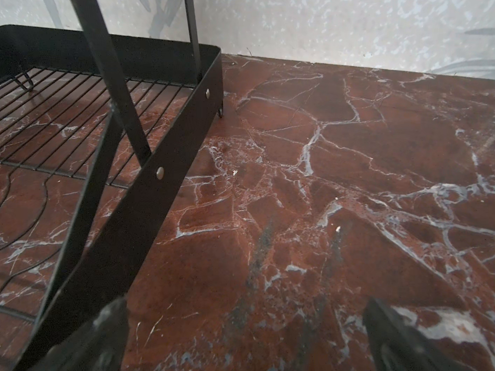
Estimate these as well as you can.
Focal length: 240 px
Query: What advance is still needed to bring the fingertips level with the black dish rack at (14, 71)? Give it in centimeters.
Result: Approximately 26 centimeters.
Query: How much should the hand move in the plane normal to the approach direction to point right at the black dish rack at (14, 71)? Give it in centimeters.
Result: Left 30 centimeters; up 6 centimeters.
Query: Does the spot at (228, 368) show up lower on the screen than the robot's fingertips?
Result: Yes.
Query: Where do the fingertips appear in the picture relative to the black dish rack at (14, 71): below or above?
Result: Below.
